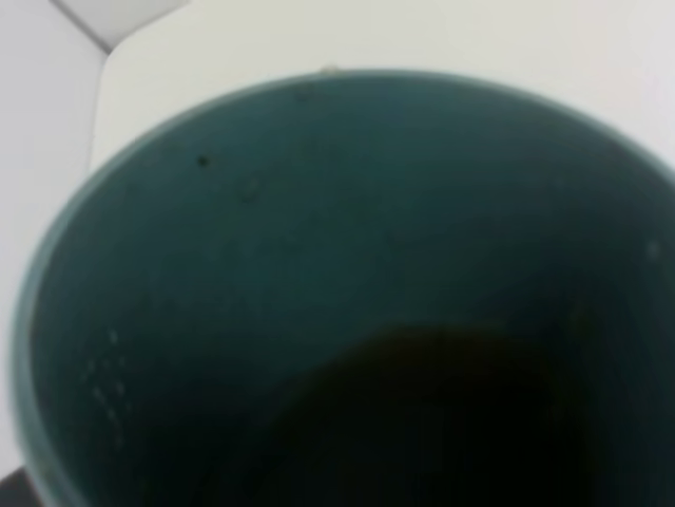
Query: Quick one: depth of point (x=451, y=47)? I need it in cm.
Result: Approximately 31.8 cm.
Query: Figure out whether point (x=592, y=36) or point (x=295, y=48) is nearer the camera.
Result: Point (x=592, y=36) is closer to the camera.
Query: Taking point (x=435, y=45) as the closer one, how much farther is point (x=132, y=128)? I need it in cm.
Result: Just about 9.3 cm.
